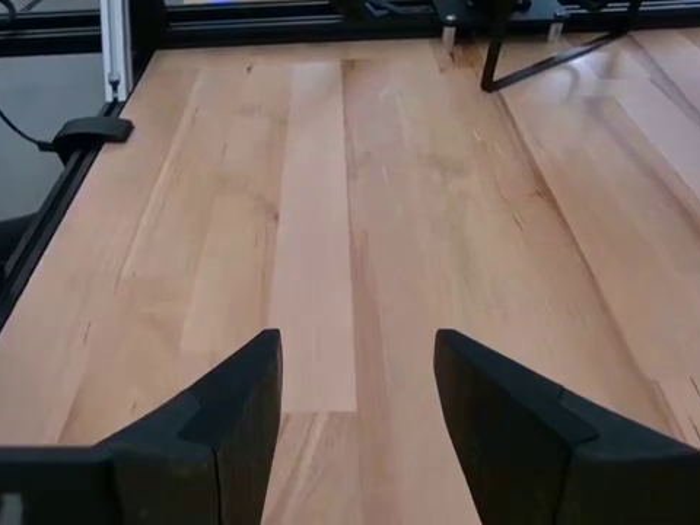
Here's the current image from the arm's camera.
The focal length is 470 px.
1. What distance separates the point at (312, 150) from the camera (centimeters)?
Roughly 36.1 cm from the viewpoint.
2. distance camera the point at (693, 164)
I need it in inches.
13.7 in.
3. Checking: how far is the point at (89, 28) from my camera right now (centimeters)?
Roughly 49.7 cm from the viewpoint.
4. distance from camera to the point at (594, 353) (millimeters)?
It's about 240 mm away.
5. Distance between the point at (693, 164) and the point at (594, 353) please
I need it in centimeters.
Best guess: 19.9 cm.
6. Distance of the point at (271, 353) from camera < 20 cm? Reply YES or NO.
YES
